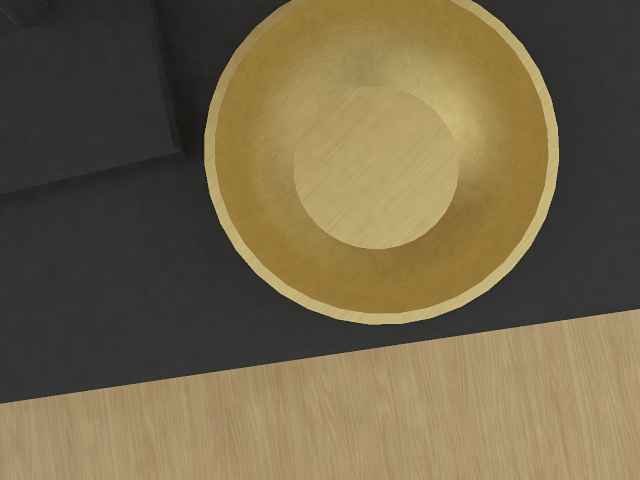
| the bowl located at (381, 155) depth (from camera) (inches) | 10.4 |
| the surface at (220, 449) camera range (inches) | 36.8 |
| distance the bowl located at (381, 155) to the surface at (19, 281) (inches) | 4.9 |
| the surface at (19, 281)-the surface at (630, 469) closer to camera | surface at (19, 281) |
